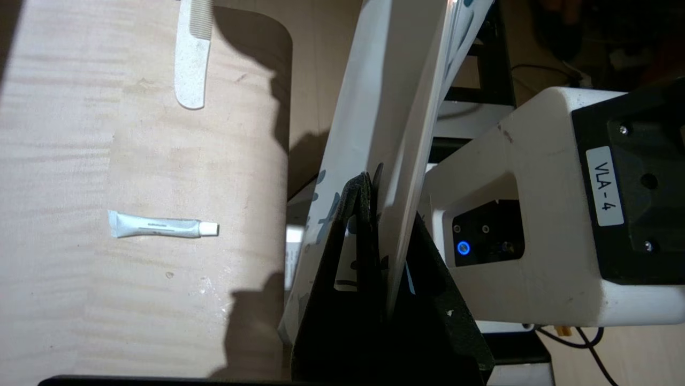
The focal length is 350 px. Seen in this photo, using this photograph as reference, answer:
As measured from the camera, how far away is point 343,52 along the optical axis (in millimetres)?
1240

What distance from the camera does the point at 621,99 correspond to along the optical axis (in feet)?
0.571

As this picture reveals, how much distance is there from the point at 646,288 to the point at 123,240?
311 mm

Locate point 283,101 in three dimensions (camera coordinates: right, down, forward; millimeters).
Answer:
(-55, -87, 310)

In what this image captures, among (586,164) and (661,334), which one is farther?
(661,334)

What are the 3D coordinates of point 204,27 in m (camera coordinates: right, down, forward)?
(-0.120, -0.147, 0.295)

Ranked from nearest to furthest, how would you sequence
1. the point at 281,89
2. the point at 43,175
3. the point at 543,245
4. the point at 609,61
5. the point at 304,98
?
1. the point at 543,245
2. the point at 43,175
3. the point at 281,89
4. the point at 304,98
5. the point at 609,61

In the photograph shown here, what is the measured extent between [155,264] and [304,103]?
980mm

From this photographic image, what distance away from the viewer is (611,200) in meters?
0.169

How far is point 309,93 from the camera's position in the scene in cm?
116.6

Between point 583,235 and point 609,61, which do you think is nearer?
point 583,235

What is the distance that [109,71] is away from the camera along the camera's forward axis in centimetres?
26.9

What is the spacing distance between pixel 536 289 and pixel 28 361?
31.7cm

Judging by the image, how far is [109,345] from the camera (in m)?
0.227

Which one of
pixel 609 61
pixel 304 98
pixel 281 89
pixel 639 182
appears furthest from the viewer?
pixel 609 61

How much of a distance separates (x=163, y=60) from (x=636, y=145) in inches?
12.77

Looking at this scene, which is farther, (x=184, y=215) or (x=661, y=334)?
(x=661, y=334)

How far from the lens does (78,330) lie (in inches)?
8.86

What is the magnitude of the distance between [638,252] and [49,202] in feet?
1.149

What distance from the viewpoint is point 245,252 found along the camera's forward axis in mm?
262

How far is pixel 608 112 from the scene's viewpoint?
177 millimetres

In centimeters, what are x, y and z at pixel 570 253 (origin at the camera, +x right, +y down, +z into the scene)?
(12.1, 2.9, 18.6)

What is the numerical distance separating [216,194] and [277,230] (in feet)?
0.179
